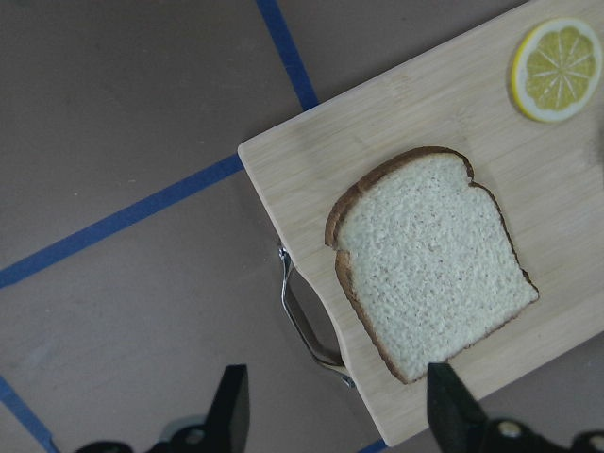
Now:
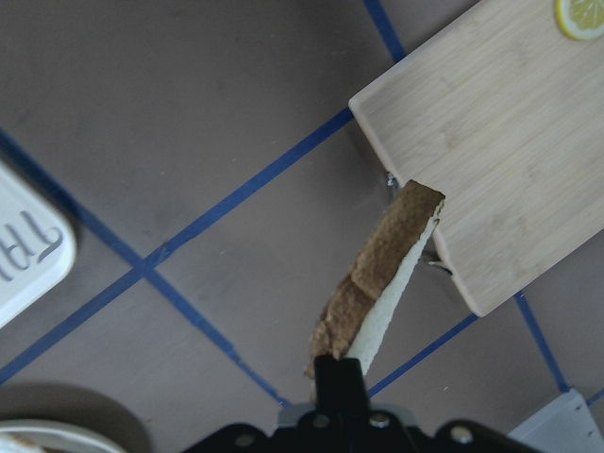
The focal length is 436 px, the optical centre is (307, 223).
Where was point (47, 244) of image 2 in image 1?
out of view
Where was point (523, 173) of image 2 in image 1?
[456, 272]
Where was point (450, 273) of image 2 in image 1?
[352, 384]
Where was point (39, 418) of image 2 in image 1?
out of view
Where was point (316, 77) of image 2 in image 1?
[197, 110]
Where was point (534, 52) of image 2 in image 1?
[479, 126]
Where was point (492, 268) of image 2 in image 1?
[410, 387]
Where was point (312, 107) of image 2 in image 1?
[189, 145]
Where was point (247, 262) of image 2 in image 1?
[82, 329]
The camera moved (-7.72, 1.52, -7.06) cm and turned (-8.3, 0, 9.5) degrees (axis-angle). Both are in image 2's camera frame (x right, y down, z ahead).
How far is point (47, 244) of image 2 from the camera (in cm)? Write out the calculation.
In image 1: out of view, so can't triangulate
Depth by eye ≈ 28.6 cm
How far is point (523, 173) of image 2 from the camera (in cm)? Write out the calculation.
In image 1: (456, 272)
Lens distortion: small
Corrected for the turn = (456, 272) rotated by (8.3, 0, -9.5) degrees = (457, 184)
Parallax in x = 457 − 523 = -66 px
Pixels from centre = 457 − 307 = 150 px
Depth = (focal length × move right − pixels from centre × move ahead) ÷ parallax = (436 × (-7.72) − 150 × (-7.06)) ÷ (-66) = (-3365.92 − (-1059)) ÷ (-66) = -2306.92 ÷ (-66) = 35.0 cm
